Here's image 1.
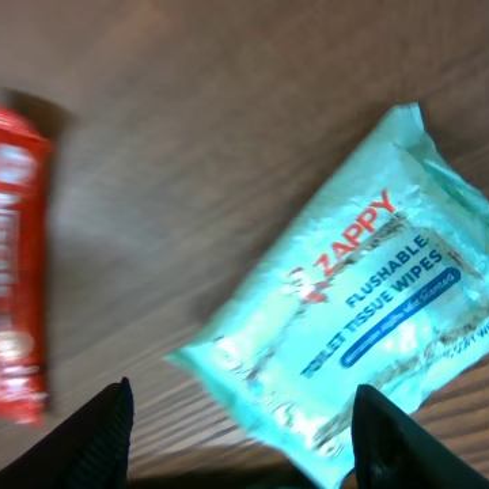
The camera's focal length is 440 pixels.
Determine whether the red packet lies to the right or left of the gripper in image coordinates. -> left
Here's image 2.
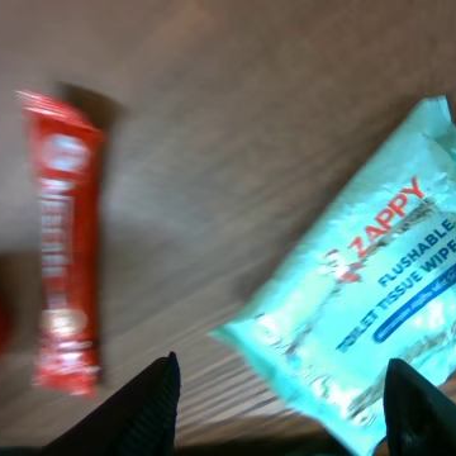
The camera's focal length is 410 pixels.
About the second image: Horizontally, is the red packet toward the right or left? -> left
